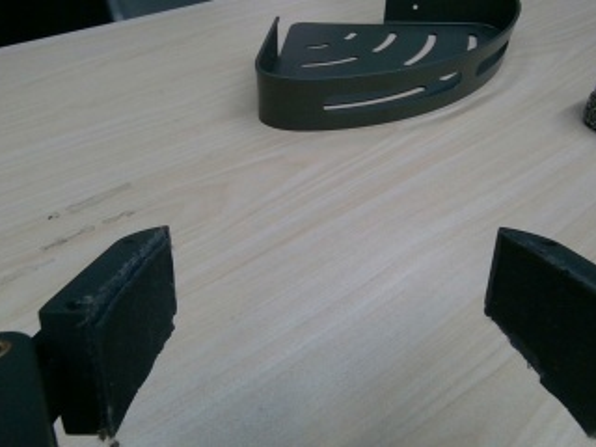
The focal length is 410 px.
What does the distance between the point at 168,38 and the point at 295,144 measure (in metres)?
0.241

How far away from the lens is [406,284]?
0.661 ft

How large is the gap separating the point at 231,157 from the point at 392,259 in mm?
132

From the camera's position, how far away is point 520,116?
30.7cm

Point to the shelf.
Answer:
(386, 64)

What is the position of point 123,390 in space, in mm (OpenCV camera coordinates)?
(-31, 30, 72)

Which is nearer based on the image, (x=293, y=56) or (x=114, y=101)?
(x=114, y=101)

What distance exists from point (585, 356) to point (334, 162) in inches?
8.31

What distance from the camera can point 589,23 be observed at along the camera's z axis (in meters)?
0.431

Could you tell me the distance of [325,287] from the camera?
0.661ft

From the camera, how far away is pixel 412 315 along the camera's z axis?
0.189 m

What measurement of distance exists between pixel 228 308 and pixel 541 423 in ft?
0.452

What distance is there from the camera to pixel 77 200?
252mm

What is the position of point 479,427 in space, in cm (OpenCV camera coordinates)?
(7.0, 7.8, 15.4)

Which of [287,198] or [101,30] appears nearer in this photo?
[287,198]

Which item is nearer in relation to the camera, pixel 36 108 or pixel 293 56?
pixel 36 108

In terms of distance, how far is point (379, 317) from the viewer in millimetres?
188

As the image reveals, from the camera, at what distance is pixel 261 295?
0.199 meters
